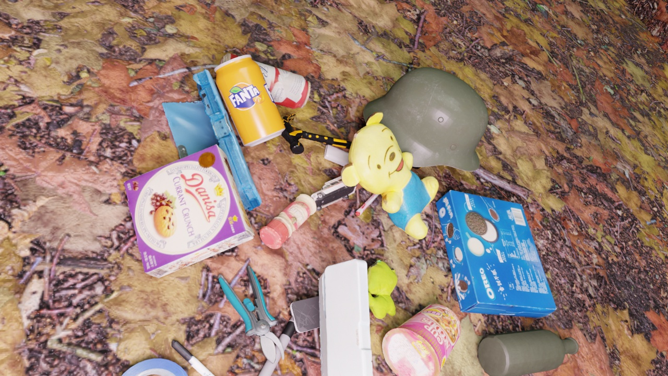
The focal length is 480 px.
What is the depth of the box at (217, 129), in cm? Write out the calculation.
Opposite edges: (195, 74), (248, 210)
Physical size ~ 23.7 cm
Size in pixels = sqrt((248 - 195)**2 + (210 - 74)**2) = 146 px
Depth = focal length * physical size / size in pixels = 480 * 23.7 / 146 = 77.9 cm
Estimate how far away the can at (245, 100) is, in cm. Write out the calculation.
Opposite edges: (230, 59), (266, 141)
Physical size ~ 15.3 cm
Size in pixels = sqrt((266 - 230)**2 + (141 - 59)**2) = 90 px
Depth = focal length * physical size / size in pixels = 480 * 15.3 / 90 = 81.6 cm
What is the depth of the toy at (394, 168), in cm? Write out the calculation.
Opposite edges: (375, 113), (421, 239)
Physical size ~ 24.5 cm
Size in pixels = sqrt((421 - 375)**2 + (239 - 113)**2) = 134 px
Depth = focal length * physical size / size in pixels = 480 * 24.5 / 134 = 87.8 cm
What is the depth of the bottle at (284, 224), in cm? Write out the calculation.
Opposite edges: (311, 197), (264, 244)
Physical size ~ 10.9 cm
Size in pixels = sqrt((311 - 264)**2 + (244 - 197)**2) = 66 px
Depth = focal length * physical size / size in pixels = 480 * 10.9 / 66 = 79.3 cm
